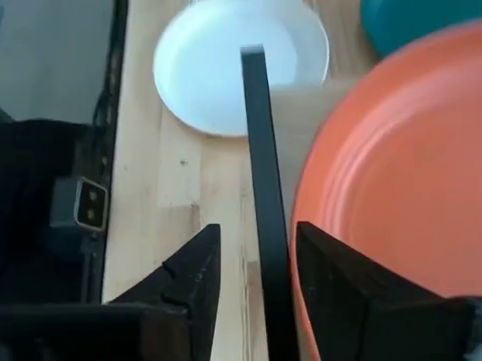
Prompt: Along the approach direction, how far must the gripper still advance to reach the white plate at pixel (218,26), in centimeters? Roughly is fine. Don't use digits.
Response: thirty-three centimetres

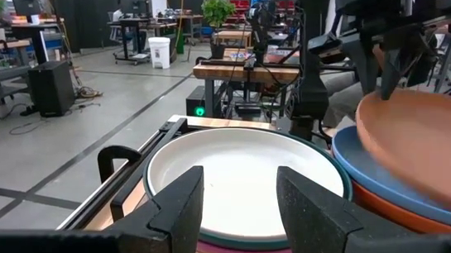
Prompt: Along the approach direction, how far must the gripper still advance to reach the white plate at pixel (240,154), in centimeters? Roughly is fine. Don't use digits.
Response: twenty centimetres

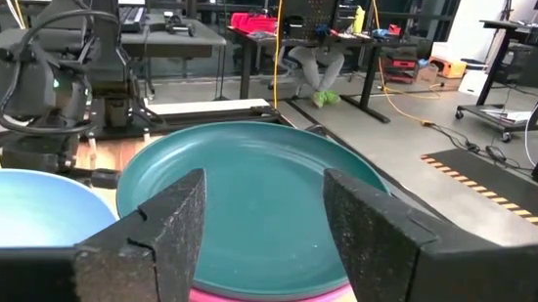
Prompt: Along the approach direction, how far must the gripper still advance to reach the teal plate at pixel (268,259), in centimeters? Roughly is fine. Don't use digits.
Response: seven centimetres

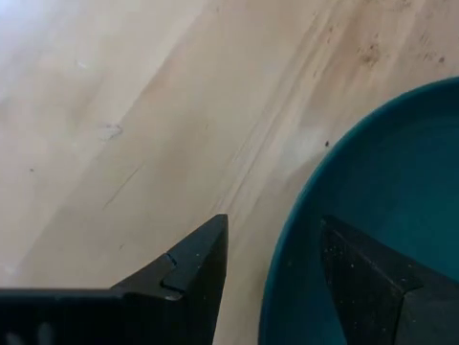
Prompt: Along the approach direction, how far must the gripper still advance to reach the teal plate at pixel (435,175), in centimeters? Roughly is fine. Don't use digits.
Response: three centimetres

